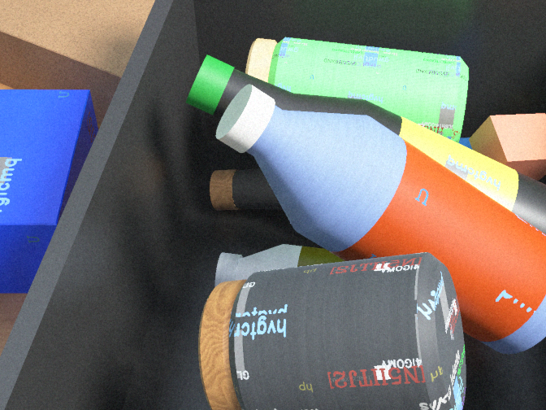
Q1. So how far away from us is the box at (x=23, y=183) in this picture? Tell me briefly.
A1. Maybe 61.5 cm.

Q2. Find the distance between point (x=274, y=28) and the jar at (x=335, y=338). Answer in a sentence.
A2. It's about 32.2 cm.

Q3. Which one is more distant from the lens: the jar at (x=335, y=338) or the block at (x=518, y=143)? Tell me briefly.
A3. The block, I'd say.

Q4. Could you estimate how far point (x=159, y=120) is from the camera? Answer in a sentence.
A4. It's roughly 59.1 cm from the lens.

Q5. Report the depth value at point (x=514, y=8). Tell me briefly.
A5. Maybe 60.5 cm.

Q6. From where the camera sits, does point (x=274, y=28) lie nearer than point (x=351, y=289)? Yes or no?
A6. No

Q7. Depth check: which is nearer the camera, point (x=288, y=28) or point (x=94, y=327)? Tell me briefly.
A7. Point (x=94, y=327), by the look of it.

